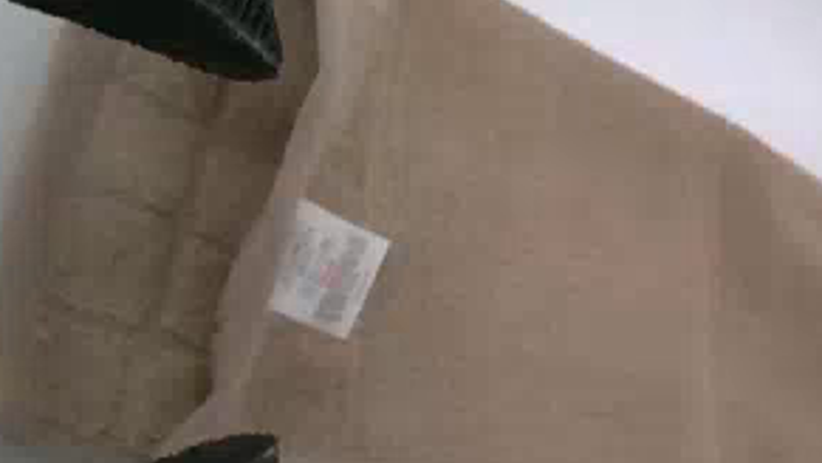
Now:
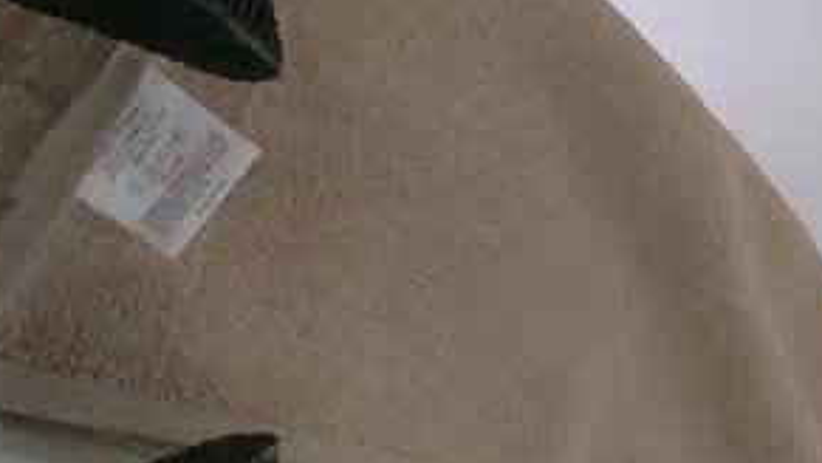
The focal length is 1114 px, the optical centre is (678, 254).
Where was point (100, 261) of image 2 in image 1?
[288, 344]
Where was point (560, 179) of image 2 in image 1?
[635, 239]
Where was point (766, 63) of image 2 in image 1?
[795, 118]
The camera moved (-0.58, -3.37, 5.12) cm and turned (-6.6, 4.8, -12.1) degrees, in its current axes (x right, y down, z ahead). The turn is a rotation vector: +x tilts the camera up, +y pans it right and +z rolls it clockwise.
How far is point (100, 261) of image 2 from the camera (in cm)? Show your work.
Match in image 1: (288, 344)
Lens distortion: small
Corrected for the turn = (288, 344) rotated by (6.6, -4.8, 12.1) degrees = (183, 120)
Disparity in y = 120 − 261 = -141 px
Pixels from centre = 120 − 254 = -134 px
Depth = (focal length × move down − pixels from centre × move ahead) / disparity = (1114 × (-3.37) − (-134) × 5.12) / (-141) = (-3754.18 − (-686.08)) / (-141) = -3068.1 / (-141) = 21.8 cm
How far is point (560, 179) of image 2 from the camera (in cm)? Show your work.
Match in image 1: (635, 239)
Lens distortion: small
Corrected for the turn = (635, 239) rotated by (6.6, -4.8, 12.1) degrees = (559, 91)
Disparity in y = 91 − 179 = -88 px
Pixels from centre = 91 − 254 = -163 px
Depth = (focal length × move down − pixels from centre × move ahead) / disparity = (1114 × (-3.37) − (-163) × 5.12) / (-88) = (-3754.18 − (-834.56)) / (-88) = -2919.62 / (-88) = 33.2 cm
